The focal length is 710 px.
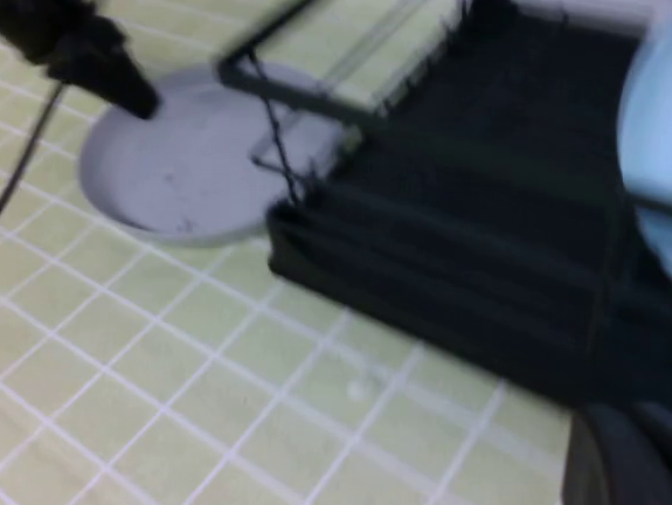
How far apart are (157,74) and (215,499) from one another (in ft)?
1.14

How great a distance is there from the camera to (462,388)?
13.21 inches

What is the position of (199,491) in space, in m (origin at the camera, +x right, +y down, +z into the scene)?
(-0.062, 0.109, 0.323)

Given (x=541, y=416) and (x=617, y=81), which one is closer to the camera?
(x=541, y=416)

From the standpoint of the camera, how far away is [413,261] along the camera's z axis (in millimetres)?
381

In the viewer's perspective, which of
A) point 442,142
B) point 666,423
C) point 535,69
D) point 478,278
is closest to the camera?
point 666,423

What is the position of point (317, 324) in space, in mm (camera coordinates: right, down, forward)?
(-10, 38, 376)

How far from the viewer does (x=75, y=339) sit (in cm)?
39.2

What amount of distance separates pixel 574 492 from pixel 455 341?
0.23 metres

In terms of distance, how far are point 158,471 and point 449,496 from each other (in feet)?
0.44

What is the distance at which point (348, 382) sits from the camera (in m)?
0.35

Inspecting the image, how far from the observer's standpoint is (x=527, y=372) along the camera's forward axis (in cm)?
32.2

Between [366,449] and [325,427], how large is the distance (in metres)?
0.02

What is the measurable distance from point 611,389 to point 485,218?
0.404 feet

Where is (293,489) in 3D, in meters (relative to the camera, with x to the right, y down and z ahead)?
(-0.019, 0.106, 0.317)

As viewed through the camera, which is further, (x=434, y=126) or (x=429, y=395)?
(x=434, y=126)

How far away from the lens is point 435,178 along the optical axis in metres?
0.43

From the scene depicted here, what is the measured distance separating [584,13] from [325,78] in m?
0.19

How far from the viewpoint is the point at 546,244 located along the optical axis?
37.9 cm

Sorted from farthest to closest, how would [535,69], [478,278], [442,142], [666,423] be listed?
[535,69], [478,278], [442,142], [666,423]

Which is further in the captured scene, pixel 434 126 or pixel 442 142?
pixel 434 126

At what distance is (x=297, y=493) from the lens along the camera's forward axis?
316 mm

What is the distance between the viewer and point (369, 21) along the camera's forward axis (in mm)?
564
